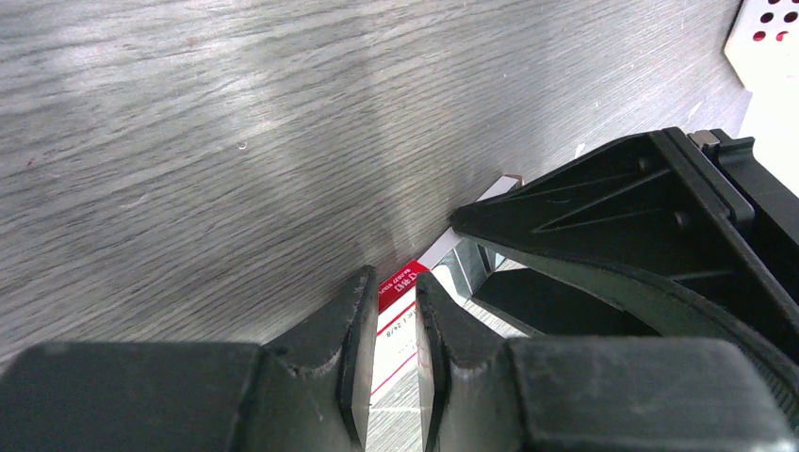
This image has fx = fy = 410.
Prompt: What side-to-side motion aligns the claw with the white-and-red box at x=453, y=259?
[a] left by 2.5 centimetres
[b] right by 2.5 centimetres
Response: [b] right by 2.5 centimetres

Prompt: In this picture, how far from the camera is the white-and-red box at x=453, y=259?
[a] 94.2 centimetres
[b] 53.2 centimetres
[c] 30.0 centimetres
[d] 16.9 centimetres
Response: [d] 16.9 centimetres

